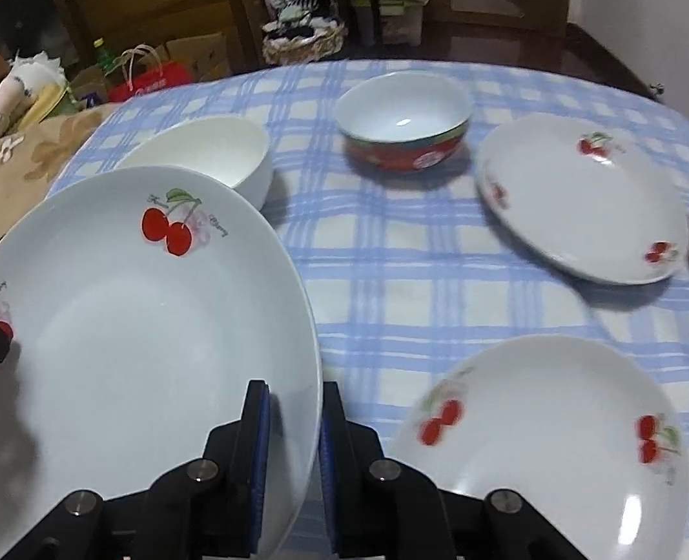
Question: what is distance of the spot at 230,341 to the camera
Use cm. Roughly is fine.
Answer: about 14 centimetres

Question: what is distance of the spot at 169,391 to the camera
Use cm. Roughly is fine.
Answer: about 13 centimetres

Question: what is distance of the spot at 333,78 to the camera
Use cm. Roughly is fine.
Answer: about 41 centimetres

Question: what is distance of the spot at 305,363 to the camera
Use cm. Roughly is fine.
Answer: about 11 centimetres

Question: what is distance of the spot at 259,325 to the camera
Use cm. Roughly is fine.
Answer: about 13 centimetres

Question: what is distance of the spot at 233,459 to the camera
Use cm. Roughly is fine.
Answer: about 8 centimetres

